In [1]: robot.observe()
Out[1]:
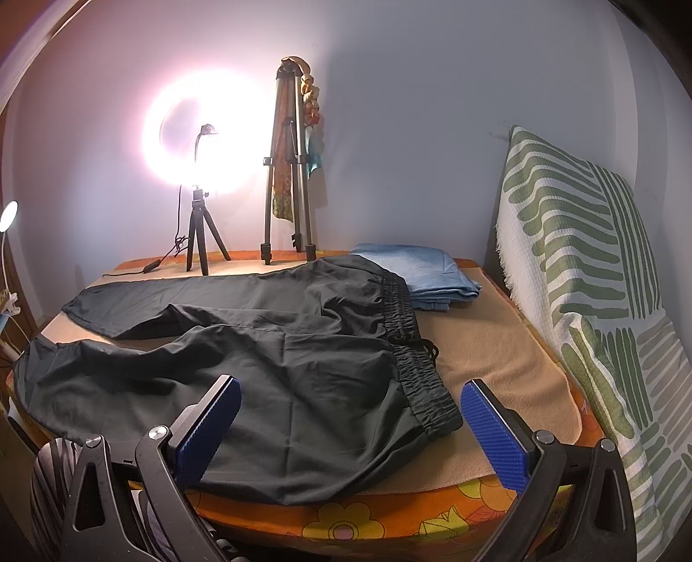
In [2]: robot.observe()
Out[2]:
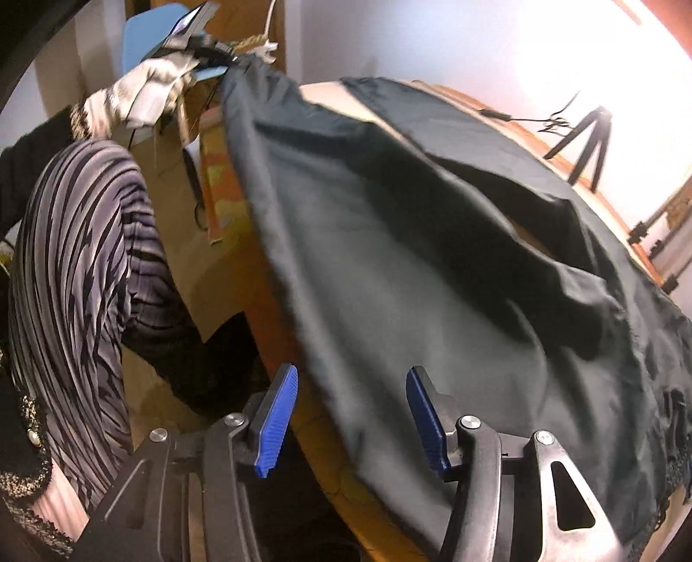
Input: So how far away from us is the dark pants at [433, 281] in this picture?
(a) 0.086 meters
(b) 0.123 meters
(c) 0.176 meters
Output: c
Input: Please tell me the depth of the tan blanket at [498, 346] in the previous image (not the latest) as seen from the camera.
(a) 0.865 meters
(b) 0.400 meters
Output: b
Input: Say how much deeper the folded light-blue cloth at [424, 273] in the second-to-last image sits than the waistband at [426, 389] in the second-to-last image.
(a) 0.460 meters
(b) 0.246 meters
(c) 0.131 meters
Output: b
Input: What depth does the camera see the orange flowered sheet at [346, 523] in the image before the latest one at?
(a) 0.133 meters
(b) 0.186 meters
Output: b
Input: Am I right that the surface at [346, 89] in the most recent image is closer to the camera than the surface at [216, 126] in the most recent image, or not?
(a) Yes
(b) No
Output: b
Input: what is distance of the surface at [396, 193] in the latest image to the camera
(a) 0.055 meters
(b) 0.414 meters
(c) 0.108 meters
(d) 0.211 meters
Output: d
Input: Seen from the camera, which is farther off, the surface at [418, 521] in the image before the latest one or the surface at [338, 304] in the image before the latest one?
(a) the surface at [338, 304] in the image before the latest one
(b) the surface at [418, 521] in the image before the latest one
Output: a
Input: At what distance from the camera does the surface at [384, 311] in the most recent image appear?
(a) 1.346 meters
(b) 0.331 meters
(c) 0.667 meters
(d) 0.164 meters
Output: d
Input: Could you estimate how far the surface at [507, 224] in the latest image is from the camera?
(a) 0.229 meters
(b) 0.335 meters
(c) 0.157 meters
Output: c
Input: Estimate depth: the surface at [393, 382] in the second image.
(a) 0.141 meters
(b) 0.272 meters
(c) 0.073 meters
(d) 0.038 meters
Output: a
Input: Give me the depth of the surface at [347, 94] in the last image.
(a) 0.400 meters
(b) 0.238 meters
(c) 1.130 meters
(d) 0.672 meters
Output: a
